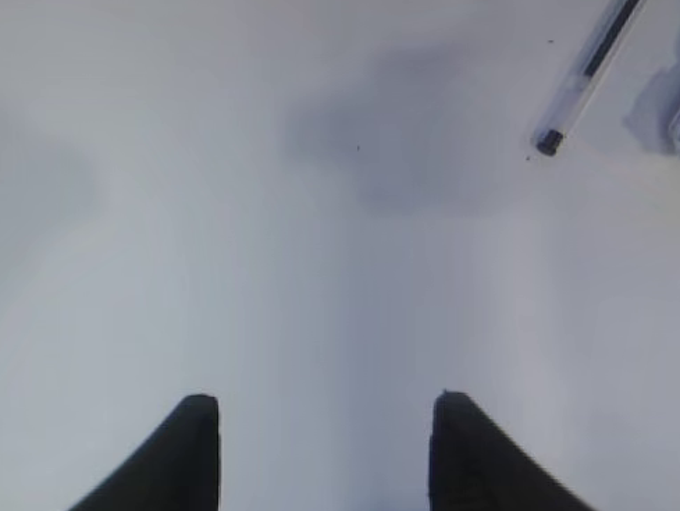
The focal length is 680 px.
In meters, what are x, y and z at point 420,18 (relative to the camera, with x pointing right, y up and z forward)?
(0.034, 0.100, 0.294)

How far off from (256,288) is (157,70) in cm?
9.8

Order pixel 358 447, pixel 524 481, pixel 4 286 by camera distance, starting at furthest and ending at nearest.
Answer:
pixel 358 447 > pixel 4 286 > pixel 524 481

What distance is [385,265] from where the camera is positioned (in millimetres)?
295

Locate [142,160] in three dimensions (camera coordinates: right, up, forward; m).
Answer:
(-0.080, 0.038, 0.276)

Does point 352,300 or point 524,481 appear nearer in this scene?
point 524,481

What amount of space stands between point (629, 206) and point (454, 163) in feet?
0.273

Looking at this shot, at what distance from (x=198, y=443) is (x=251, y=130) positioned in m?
0.202

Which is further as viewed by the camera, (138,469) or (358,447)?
(358,447)

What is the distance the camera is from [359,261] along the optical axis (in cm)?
29.3

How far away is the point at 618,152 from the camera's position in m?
0.312

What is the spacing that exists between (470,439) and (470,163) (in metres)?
0.215

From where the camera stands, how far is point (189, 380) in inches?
11.10

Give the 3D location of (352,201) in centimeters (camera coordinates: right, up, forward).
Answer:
(0.5, 2.3, 29.2)

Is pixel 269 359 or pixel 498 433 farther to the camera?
pixel 269 359

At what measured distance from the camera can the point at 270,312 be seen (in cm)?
28.7

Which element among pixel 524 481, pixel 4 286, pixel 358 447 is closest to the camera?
pixel 524 481

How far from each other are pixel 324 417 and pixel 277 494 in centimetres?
3.8

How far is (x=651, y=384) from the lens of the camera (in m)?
0.319

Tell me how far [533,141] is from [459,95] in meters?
0.039

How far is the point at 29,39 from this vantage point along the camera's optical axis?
0.267 meters

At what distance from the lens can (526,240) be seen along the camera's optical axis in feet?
1.004

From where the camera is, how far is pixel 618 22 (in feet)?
1.011
